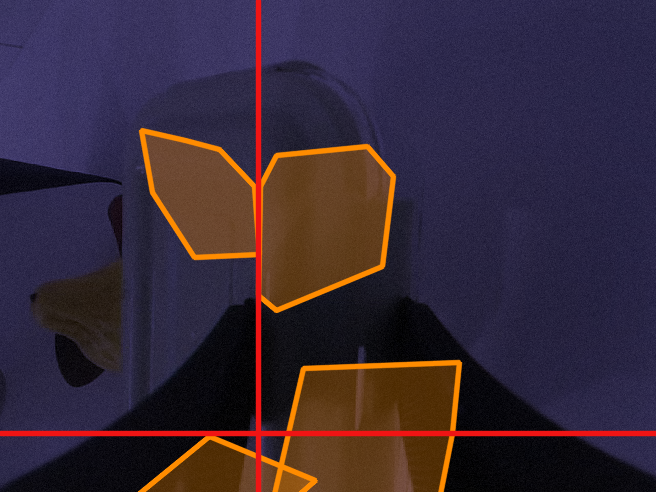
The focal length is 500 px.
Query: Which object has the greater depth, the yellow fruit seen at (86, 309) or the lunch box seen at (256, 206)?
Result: The yellow fruit is more distant.
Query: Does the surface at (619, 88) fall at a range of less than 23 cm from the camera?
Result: yes
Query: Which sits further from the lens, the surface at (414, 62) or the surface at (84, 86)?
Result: It would be the surface at (84, 86).
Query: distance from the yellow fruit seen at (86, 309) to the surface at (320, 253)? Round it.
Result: Somewhere around 23 cm.
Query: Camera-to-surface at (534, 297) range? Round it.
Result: 16 cm from the camera.
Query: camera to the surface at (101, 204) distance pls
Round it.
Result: 39 cm, roughly.
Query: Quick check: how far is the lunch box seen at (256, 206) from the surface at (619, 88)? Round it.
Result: Roughly 10 cm in a straight line.
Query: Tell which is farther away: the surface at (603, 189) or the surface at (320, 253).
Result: That would be the surface at (603, 189).
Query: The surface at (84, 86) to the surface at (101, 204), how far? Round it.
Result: 15 cm or so.
